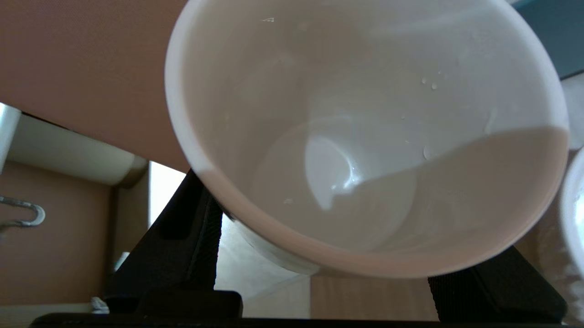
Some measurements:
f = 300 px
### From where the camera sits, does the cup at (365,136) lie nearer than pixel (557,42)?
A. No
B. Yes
B

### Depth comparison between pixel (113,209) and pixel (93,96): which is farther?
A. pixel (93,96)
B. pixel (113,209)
B

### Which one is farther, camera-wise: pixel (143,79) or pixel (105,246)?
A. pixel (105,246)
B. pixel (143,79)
A

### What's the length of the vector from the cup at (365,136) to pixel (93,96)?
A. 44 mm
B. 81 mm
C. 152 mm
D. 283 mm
D

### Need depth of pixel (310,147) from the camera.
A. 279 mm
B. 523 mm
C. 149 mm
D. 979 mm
C

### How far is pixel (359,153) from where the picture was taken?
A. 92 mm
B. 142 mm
B

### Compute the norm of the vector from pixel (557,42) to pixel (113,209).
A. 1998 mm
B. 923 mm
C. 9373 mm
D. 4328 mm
A

